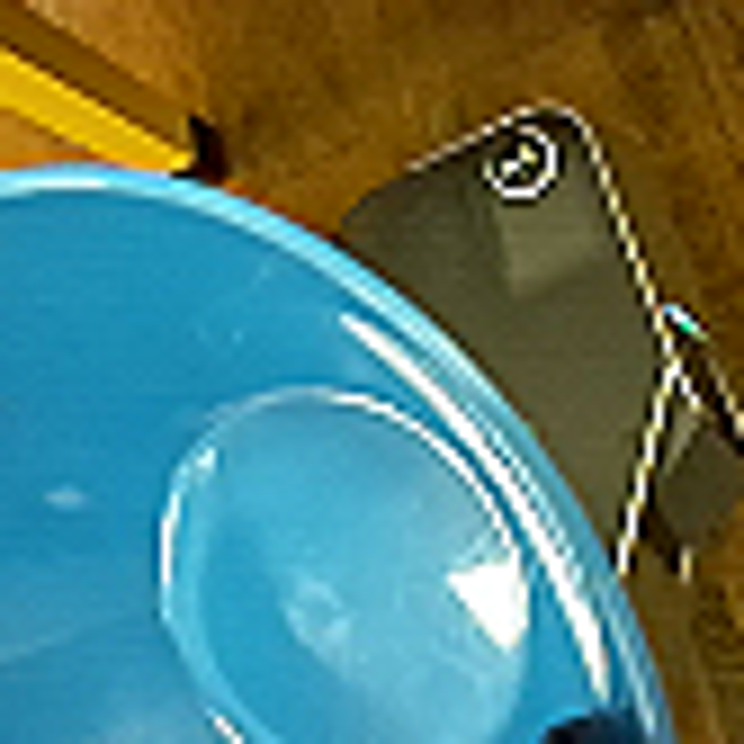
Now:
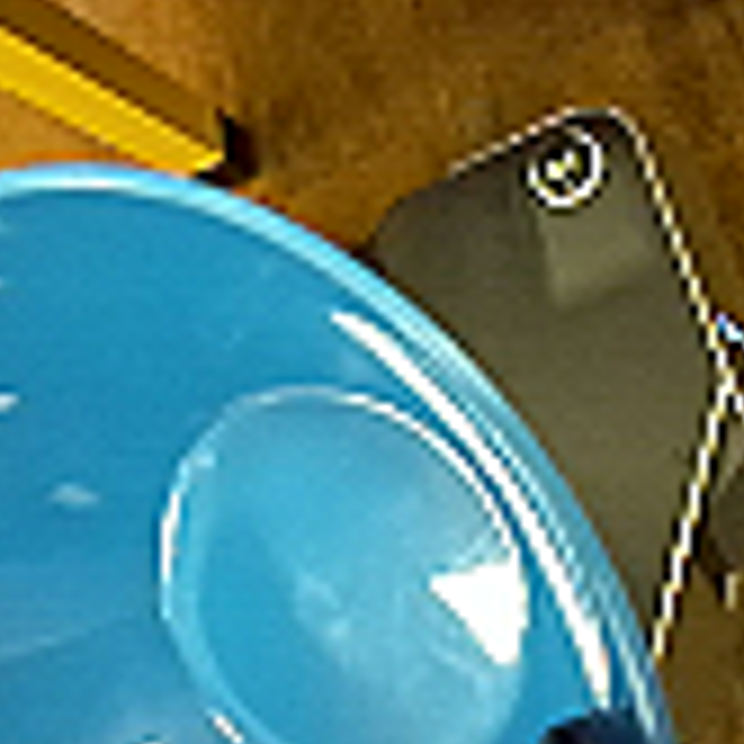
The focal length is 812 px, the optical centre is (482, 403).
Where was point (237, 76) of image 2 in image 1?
[208, 78]
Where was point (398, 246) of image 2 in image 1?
[363, 242]
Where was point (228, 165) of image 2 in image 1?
[201, 165]
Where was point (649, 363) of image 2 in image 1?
[599, 349]
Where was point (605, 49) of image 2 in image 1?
[563, 52]
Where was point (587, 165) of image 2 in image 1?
[542, 161]
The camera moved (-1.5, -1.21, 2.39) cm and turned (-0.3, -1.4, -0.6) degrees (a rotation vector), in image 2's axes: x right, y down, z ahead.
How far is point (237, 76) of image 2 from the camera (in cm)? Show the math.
In image 1: (208, 78)
Lens distortion: small
With the camera's turn undone = (208, 78) rotated by (0.3, 1.4, 0.6) degrees = (233, 73)
Disparity in x = 233 − 237 = -4 px, too small to triangulate
Depth ≈ 112.5 cm
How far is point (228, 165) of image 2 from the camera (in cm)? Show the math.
In image 1: (201, 165)
Lens distortion: small
With the camera's turn undone = (201, 165) rotated by (0.3, 1.4, 0.6) degrees = (225, 160)
Disparity in y = 160 − 165 = -5 px, too small to triangulate
Depth ≈ 107.8 cm
